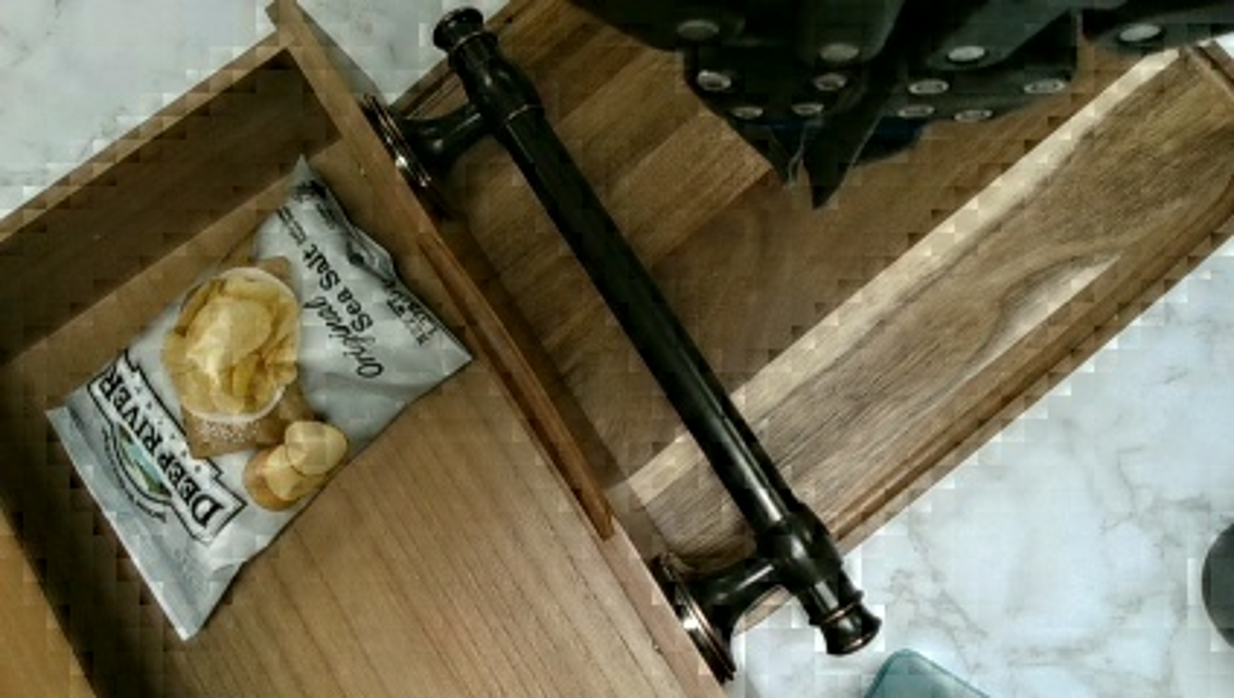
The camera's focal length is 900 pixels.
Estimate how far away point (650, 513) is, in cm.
42.3
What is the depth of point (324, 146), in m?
0.43
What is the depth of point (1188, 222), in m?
0.41
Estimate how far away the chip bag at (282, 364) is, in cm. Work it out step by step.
Real size ≈ 17.0 cm
Edges: (117, 528), (388, 260)
Apparent size = √((388 - 117)² + (528 - 260)²) = 381 px
Depth = focal length · real size / apparent size = 900 · 17.0 / 381 = 40.2 cm
